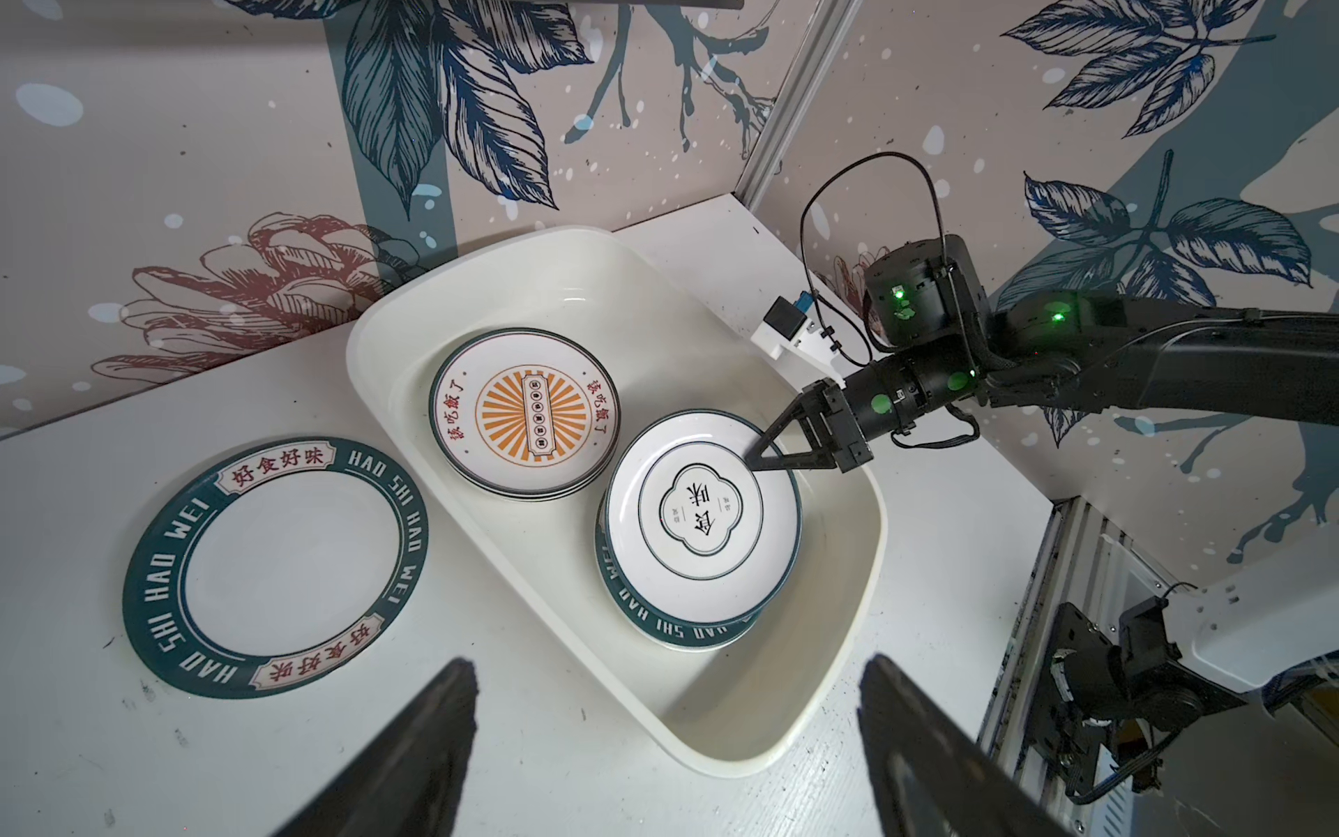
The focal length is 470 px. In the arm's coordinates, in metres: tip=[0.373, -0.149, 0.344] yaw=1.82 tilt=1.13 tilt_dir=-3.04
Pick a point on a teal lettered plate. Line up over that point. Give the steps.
Teal lettered plate: pixel (276, 562)
Going straight down, the gripper lands at: (529, 761)
Error right in the image ≈ -0.205 m
Error up in the image ≈ 0.113 m
Image right, in the arm's axes = (cos(yaw), sin(yaw)) = (cos(1.82), sin(1.82)) = (-0.247, 0.969)
Image up, in the arm's axes = (-sin(yaw), cos(yaw)) = (-0.969, -0.247)
Move = error right × image right + error up × image up = -0.205 × (-0.247, 0.969) + 0.113 × (-0.969, -0.247) = (-0.059, -0.227) m
Goal = tip + move = (0.373, -0.149) + (-0.059, -0.227) = (0.314, -0.376) m
Length of the move = √((-0.059)² + (-0.227)²) = 0.235 m
Already lined up (within 0.02 m)? 0.235 ≥ 0.02, so no
